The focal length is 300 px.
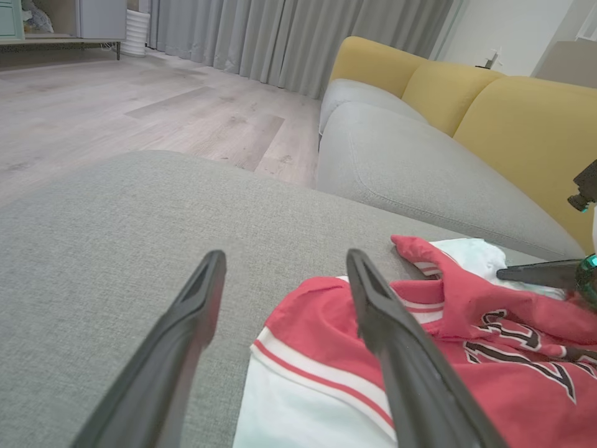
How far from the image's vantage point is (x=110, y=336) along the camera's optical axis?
16.4cm

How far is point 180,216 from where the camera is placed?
277 mm

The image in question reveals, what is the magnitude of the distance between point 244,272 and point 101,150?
117.1 centimetres

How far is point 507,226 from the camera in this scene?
24.22 inches

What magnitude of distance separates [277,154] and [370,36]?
7.911 feet

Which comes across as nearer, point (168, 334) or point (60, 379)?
point (168, 334)

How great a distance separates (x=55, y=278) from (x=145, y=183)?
0.508 feet

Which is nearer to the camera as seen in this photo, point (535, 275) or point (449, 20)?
point (535, 275)

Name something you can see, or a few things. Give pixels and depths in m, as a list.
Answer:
- jersey (510,348): 0.224 m

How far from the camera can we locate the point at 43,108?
127.2cm

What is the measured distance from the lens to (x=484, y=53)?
2144 millimetres

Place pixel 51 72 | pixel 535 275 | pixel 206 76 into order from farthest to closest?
pixel 206 76, pixel 51 72, pixel 535 275

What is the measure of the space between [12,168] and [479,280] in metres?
1.20

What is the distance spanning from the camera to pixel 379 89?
8.020ft

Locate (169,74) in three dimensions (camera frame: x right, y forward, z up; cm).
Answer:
(-107.3, 250.2, 124.0)

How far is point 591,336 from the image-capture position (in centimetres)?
23.8

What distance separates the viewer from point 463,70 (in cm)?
172.0

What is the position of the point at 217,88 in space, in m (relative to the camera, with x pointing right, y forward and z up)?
(-0.678, 2.538, 1.129)
